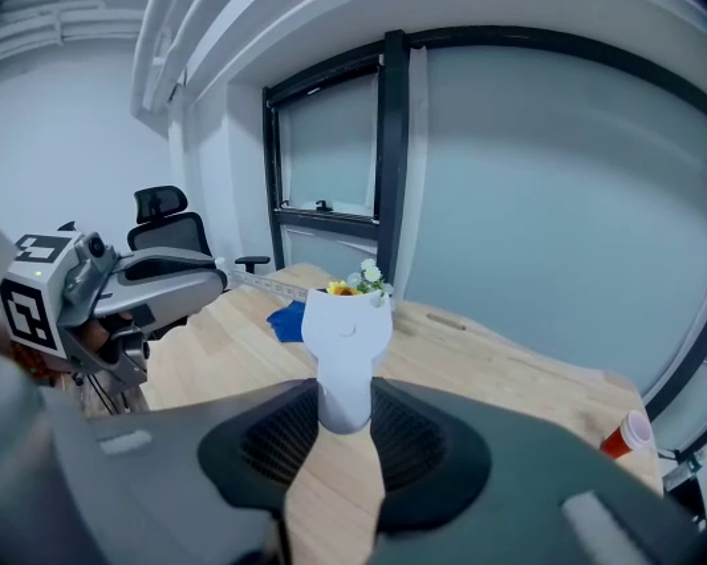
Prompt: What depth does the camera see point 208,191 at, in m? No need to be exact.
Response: about 1.28 m

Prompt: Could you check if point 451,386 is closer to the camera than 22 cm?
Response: no

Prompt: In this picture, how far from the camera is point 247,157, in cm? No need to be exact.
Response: about 104 cm

